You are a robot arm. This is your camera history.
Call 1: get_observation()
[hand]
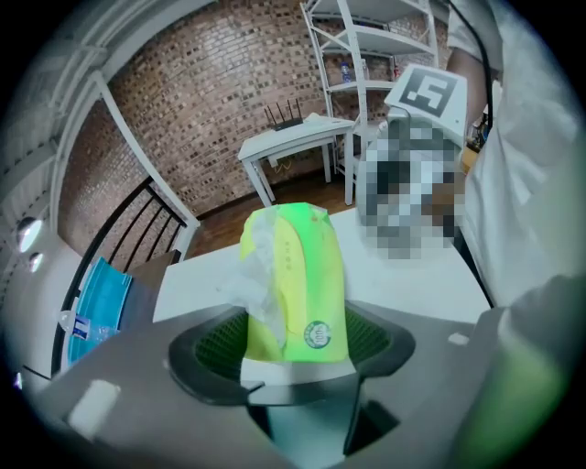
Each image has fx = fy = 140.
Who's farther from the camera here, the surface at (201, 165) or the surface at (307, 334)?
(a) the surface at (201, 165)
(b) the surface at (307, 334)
a
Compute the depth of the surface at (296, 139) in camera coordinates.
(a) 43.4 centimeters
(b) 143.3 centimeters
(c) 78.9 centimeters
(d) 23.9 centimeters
c
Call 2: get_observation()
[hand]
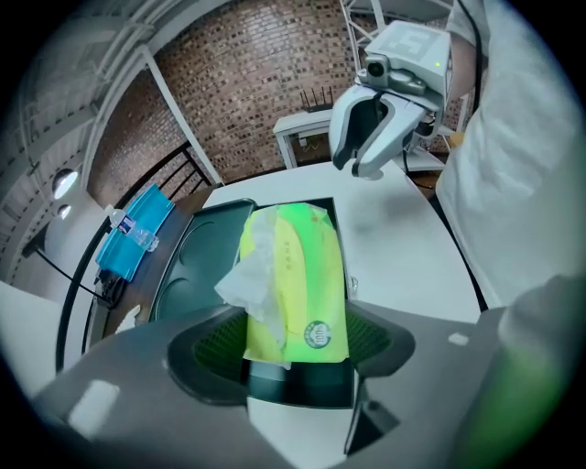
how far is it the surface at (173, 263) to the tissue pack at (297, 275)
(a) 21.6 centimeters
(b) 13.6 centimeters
a
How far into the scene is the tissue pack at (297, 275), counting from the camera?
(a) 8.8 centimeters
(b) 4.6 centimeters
a
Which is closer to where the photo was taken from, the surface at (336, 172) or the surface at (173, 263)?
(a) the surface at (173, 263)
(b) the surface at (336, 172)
a
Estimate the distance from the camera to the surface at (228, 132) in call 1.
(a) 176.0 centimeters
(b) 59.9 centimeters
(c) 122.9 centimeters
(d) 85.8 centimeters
c
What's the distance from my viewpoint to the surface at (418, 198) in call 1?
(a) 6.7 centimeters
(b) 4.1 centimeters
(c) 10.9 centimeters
c
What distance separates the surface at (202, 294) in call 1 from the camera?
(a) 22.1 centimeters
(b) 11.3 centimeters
a
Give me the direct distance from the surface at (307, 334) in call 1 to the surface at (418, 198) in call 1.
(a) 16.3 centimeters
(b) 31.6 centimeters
a
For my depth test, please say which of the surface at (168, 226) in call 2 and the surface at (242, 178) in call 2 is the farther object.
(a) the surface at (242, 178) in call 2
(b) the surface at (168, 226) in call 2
a
